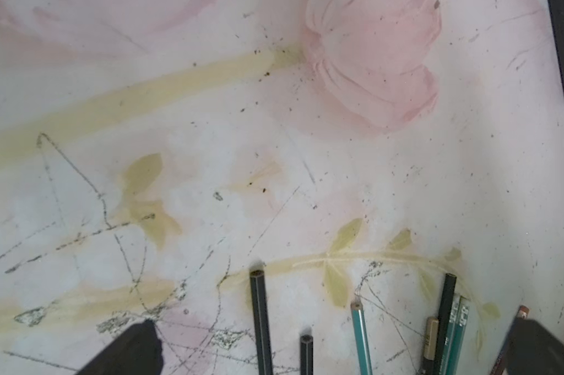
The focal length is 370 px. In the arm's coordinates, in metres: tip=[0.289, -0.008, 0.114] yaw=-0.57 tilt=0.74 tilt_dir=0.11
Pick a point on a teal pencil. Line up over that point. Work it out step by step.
Teal pencil: pixel (460, 306)
Spot straight below the gripper: (214, 243)
Gap right in the image ≈ 0.182 m
Gap up in the image ≈ -0.077 m
Image right, in the arm's axes = (cos(yaw), sin(yaw)) = (cos(-0.57), sin(-0.57)) = (0.842, -0.540)
Image up, in the arm's axes = (-sin(yaw), cos(yaw)) = (0.540, 0.842)
Move = gap right * image right + gap up * image up = 0.182 * (0.842, -0.540) + (-0.077) * (0.540, 0.842) = (0.112, -0.163) m
New position = tip + move = (0.289, -0.008) + (0.112, -0.163) = (0.401, -0.171) m
Length of the move = sqrt(0.112^2 + (-0.163)^2) = 0.198 m
Already lined up (within 0.02 m)? 0.198 >= 0.02, so no
